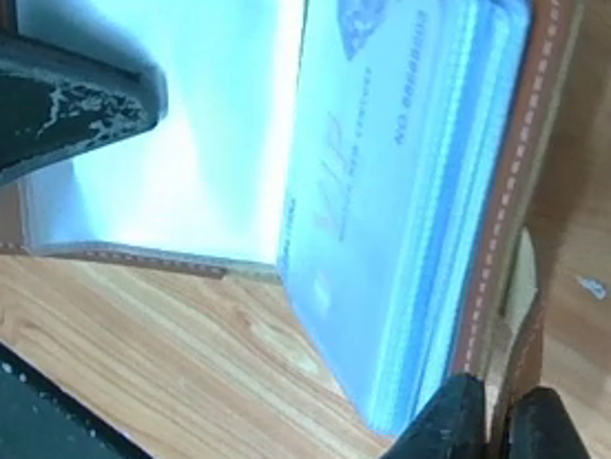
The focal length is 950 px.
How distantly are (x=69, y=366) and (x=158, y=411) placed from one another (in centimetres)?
4.4

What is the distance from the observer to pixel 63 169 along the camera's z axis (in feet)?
0.763

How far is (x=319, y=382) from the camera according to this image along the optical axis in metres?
0.261

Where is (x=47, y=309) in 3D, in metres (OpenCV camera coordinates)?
(-0.082, 0.027, 0.341)

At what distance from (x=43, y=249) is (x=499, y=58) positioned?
0.453 ft

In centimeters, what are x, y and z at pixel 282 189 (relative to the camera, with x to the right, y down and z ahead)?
(-0.4, -0.9, 22.6)

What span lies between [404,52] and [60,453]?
0.251 m

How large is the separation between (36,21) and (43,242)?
54mm

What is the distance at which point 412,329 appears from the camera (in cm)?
17.7

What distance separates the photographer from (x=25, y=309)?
0.351 metres

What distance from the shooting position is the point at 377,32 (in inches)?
6.89

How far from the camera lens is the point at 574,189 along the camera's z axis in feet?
0.622

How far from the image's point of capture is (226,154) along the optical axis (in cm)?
22.6

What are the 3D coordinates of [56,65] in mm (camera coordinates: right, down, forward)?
(-47, -32, 206)

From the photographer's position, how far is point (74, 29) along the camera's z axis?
217mm

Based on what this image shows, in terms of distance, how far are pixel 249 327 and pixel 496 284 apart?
11.9 cm

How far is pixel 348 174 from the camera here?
7.55 inches
